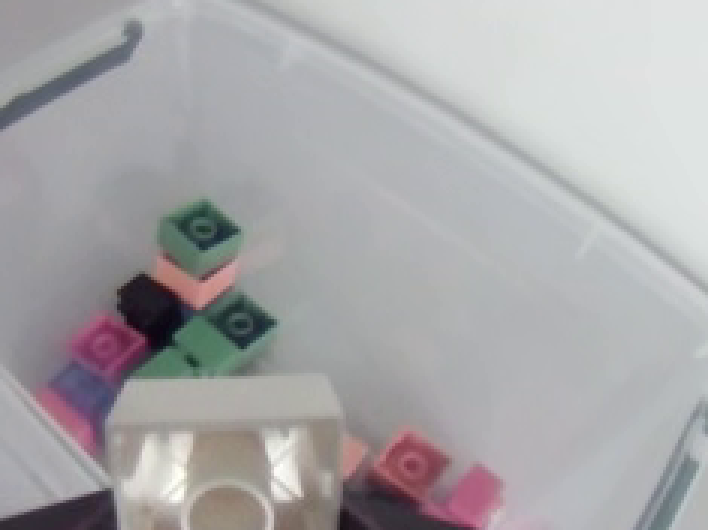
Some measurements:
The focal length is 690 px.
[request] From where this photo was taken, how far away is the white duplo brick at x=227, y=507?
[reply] 99 millimetres.
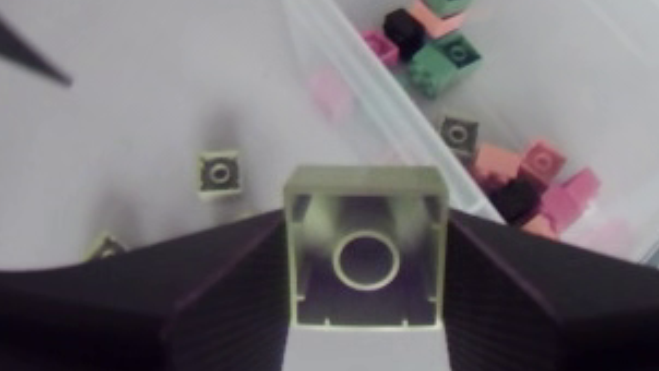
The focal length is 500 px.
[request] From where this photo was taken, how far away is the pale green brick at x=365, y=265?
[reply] 104 millimetres.
